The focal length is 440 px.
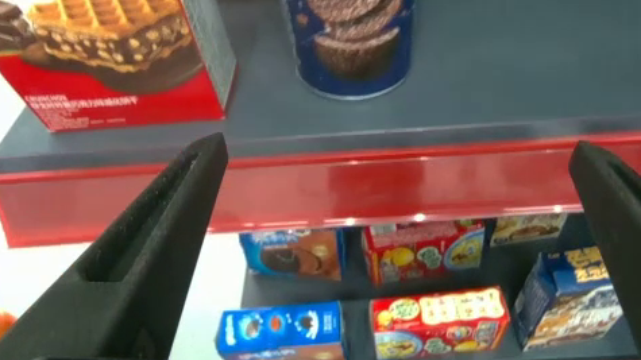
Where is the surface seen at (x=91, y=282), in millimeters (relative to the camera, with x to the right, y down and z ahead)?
(-40, 18, 82)

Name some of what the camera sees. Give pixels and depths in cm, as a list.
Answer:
- wafer box (92, 23): 20.2 cm
- blue chip can (351, 11): 20.1 cm

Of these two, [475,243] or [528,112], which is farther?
[475,243]

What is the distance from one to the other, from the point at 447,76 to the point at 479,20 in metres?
0.058

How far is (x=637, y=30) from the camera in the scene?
0.788 feet

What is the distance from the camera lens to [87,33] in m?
0.206

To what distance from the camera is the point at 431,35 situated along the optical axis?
26.2 centimetres

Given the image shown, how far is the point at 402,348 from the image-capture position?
499mm

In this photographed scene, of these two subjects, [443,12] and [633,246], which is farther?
[443,12]

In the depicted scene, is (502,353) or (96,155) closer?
(96,155)

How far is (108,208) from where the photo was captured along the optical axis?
0.241 metres

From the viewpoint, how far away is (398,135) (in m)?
0.216

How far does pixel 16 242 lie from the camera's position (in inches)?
9.92

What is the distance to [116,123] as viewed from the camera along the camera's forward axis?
245mm

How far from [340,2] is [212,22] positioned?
0.240 ft

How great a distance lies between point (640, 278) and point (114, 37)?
21.7 cm

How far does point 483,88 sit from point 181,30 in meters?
0.151

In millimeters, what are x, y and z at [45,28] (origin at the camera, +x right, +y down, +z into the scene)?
(-120, -66, 205)
